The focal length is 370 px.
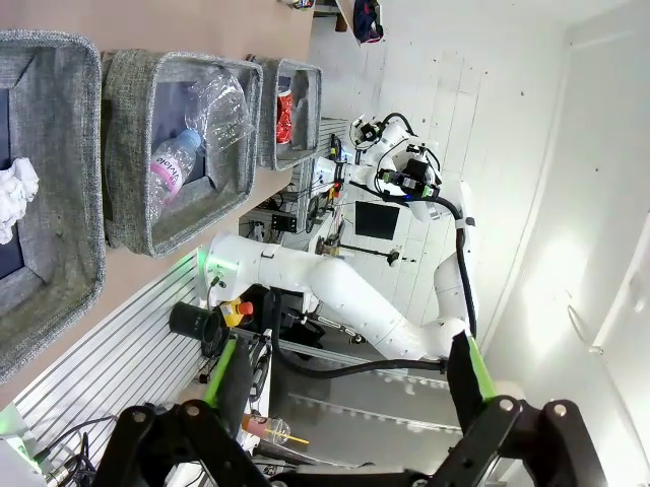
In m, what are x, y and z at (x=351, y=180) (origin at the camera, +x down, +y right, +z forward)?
(-0.402, 0.134, 2.117)

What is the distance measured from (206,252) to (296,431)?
2.524 m

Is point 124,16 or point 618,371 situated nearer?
point 124,16

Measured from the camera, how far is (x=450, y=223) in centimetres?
367.0

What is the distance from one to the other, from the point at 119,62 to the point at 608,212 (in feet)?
8.984

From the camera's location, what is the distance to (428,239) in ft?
12.426

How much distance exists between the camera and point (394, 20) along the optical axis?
3.121 m

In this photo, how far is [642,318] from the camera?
4.771 ft

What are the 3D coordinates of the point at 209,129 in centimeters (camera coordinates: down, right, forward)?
(-18.6, -18.5, 53.2)

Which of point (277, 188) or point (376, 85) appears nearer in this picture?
point (277, 188)

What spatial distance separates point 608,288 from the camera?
186.3 cm

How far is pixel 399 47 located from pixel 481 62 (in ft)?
2.714

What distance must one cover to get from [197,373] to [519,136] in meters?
3.506

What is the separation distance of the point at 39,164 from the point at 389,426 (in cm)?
339.1

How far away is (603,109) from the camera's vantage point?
215.2cm

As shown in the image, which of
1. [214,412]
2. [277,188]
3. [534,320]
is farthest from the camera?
[534,320]

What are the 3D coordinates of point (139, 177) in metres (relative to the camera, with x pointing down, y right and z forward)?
(-0.070, -0.183, 0.320)

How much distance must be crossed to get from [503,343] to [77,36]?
4029mm

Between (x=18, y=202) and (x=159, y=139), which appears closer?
(x=18, y=202)

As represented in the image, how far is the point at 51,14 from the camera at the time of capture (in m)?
0.207

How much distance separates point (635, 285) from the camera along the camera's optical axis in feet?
5.170

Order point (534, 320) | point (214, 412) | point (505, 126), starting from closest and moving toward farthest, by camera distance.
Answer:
point (214, 412) → point (534, 320) → point (505, 126)

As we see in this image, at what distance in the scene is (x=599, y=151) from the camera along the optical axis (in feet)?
7.240
